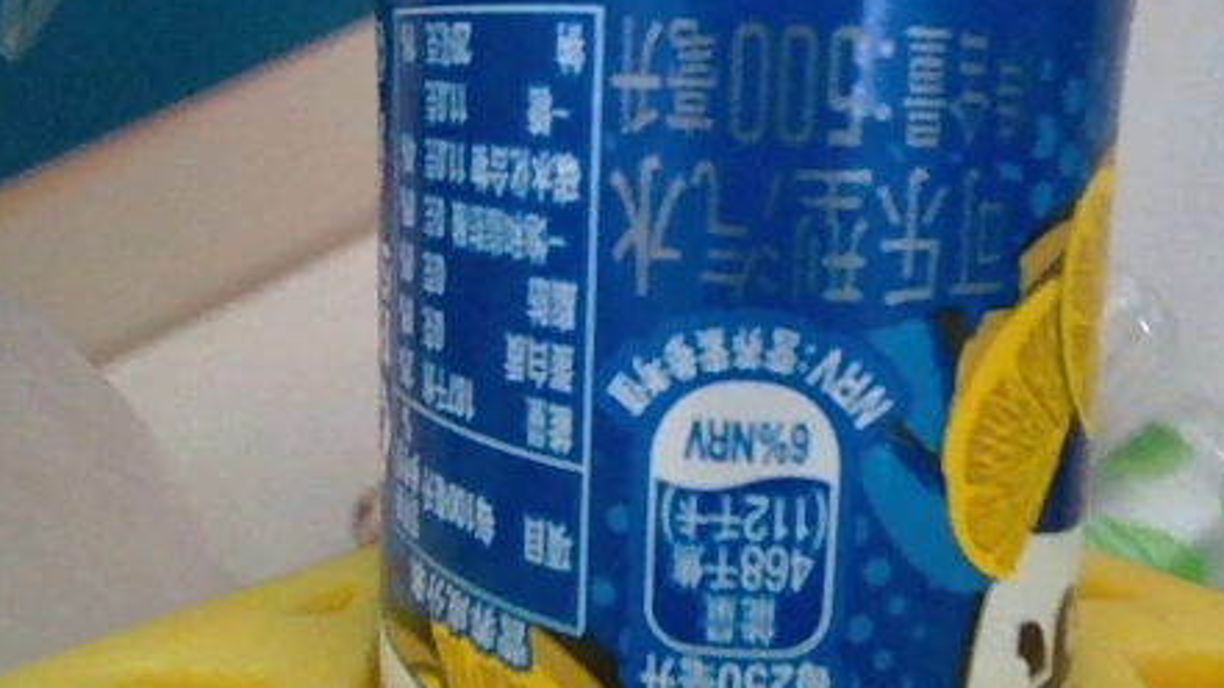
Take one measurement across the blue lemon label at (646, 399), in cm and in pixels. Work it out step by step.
Real size ≈ 4.1 cm
Edges: (384, 399), (1089, 399)
Apparent size = 1089 − 384 = 705 px
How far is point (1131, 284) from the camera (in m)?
0.452
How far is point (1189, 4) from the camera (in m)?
0.631
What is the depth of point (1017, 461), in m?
0.059
